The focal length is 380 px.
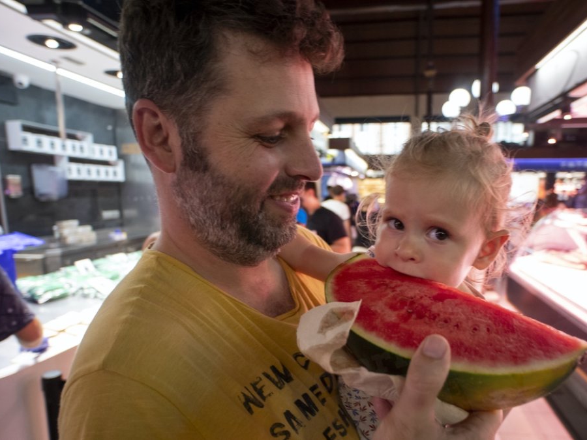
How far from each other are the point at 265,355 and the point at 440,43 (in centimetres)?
897

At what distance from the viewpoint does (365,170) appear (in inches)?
827

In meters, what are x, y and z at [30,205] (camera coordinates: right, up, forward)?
(-4.07, 0.23, 6.39)

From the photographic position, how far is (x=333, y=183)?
11346 millimetres

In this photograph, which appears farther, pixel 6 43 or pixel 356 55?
pixel 356 55

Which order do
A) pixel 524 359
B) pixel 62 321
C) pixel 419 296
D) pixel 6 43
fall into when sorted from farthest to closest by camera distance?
pixel 6 43 > pixel 62 321 > pixel 419 296 > pixel 524 359

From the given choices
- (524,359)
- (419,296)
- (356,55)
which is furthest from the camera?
(356,55)

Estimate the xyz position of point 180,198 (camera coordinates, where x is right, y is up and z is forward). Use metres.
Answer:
(-0.32, 0.06, 1.15)

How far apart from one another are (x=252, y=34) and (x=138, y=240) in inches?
272

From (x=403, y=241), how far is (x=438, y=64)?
932 centimetres

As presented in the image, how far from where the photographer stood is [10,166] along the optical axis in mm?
6051

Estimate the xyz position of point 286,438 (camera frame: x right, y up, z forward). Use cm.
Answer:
(-1, -48, 84)

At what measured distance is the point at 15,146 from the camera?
588 cm

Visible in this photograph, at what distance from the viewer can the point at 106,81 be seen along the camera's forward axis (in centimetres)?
562

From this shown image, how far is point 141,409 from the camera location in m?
0.77

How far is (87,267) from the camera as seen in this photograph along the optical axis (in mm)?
4120

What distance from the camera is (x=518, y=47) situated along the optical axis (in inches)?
300

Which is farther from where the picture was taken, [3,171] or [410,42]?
[410,42]

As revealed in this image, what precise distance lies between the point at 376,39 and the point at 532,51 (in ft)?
10.1

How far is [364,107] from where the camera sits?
10.9 meters

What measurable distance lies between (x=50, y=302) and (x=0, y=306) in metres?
1.09

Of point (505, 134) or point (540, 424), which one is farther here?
point (505, 134)

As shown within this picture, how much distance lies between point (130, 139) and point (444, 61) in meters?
7.34
